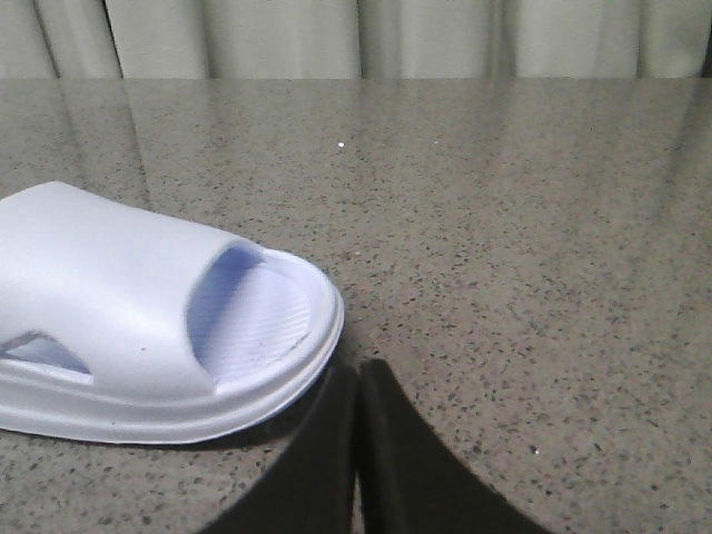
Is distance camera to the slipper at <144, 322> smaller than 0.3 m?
yep
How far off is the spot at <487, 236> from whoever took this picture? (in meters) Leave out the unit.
0.296
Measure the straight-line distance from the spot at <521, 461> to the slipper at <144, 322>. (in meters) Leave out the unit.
0.125
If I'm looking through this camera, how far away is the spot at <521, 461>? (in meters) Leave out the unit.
0.171
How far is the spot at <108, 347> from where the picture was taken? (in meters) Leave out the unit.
0.165
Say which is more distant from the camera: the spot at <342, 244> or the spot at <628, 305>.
spot at <342, 244>
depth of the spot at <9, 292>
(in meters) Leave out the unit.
0.168
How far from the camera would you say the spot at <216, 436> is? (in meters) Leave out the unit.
0.169
